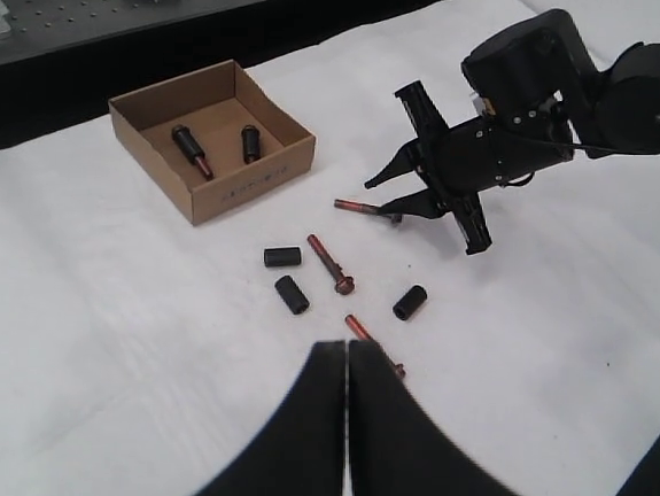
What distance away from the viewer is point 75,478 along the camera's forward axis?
40.1cm

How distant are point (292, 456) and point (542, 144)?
37.8 centimetres

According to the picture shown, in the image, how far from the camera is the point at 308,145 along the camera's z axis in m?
0.570

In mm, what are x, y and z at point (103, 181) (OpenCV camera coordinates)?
(-219, -64, 556)

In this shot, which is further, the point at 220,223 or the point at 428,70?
the point at 428,70

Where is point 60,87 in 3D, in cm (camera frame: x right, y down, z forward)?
(-28.6, -17.1, 60.9)

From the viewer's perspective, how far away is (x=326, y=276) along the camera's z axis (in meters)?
0.533

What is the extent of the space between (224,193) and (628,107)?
34.0cm

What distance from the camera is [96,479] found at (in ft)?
1.323

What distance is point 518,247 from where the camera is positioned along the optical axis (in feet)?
1.938

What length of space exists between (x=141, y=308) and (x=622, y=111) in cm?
39.4

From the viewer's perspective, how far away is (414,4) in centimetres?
88.4

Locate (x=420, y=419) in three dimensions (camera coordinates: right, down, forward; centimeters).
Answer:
(1.4, 2.6, 8.6)

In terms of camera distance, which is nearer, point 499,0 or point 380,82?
point 380,82

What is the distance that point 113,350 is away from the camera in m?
0.459

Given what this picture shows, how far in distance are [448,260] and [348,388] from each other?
47.8 centimetres

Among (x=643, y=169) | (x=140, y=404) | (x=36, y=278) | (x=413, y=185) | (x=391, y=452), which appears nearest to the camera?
(x=391, y=452)

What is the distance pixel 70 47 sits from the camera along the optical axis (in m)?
0.585

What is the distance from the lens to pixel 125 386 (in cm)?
44.4

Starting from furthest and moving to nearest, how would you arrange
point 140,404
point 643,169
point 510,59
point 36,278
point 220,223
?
point 643,169, point 220,223, point 36,278, point 140,404, point 510,59

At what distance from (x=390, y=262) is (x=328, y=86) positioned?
0.869 ft

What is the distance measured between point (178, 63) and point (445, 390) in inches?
19.07

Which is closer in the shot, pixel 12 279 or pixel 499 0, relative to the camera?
pixel 12 279
